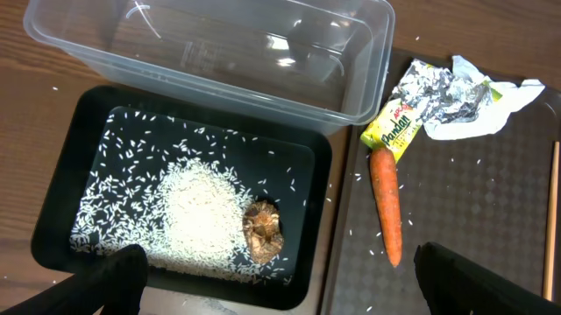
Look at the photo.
From the tips of the fingers, how far is it to the carrot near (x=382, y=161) in m? 0.254 m
With respect to the gripper, is the brown tray near (x=474, y=204) located on the left or on the right? right
Tell me the distance from the viewpoint to the brown tray near (x=474, y=204). [m] 0.352 m
Is the black tray near (x=301, y=147) on the left or right of the gripper as seen in the photo? right
